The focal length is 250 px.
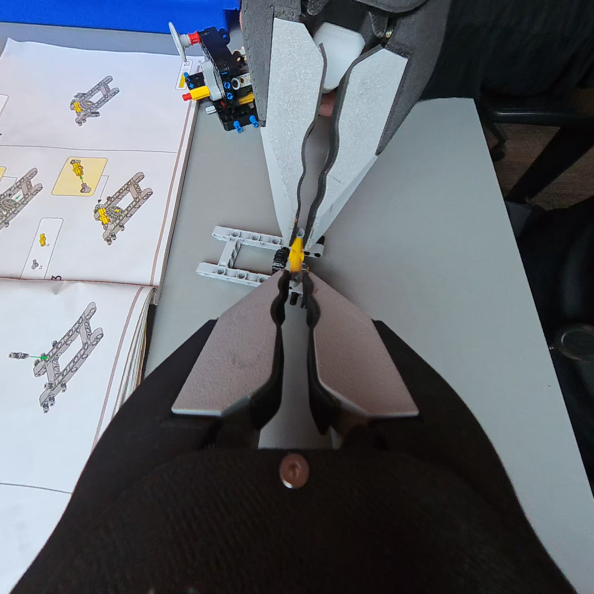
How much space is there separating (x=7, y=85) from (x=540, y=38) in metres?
0.489

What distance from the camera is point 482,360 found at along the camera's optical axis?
0.174 meters

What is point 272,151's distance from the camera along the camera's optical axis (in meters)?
0.130

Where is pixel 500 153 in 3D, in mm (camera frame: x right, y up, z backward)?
(931, 659, -1143)

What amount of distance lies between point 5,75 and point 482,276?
1.531 ft

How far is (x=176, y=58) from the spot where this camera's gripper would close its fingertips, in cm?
28.5

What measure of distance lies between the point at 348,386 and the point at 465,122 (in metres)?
0.310

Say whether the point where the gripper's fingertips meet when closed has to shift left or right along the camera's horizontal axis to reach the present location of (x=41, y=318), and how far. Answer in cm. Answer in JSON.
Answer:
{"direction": "left", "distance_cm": 16.4}

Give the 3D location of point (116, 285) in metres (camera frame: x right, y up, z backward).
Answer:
(-0.124, 0.008, -0.171)

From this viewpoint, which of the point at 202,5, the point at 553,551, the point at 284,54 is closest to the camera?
the point at 284,54

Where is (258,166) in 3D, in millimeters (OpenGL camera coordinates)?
(-34, 117, -222)

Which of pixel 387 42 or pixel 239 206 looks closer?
pixel 387 42

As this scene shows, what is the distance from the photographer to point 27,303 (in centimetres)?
16.1

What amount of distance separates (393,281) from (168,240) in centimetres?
17.6

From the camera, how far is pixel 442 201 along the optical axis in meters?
0.217

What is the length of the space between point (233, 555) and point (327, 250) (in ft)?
0.588

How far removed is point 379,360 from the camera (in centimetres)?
7.9

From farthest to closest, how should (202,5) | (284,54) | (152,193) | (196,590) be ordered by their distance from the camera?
(202,5) → (152,193) → (284,54) → (196,590)

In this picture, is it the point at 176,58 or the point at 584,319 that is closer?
the point at 584,319

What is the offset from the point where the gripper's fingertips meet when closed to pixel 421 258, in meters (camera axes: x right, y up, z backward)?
(0.099, 0.016, -0.046)

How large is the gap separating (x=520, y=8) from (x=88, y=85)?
38.8 centimetres

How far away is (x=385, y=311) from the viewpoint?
0.183 meters

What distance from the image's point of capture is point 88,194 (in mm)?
200

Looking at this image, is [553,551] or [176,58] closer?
[553,551]

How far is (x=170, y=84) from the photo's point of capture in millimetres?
247

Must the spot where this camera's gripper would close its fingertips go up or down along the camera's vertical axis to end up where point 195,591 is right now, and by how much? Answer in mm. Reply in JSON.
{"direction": "down", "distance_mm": 59}

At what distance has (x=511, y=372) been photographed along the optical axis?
172 mm
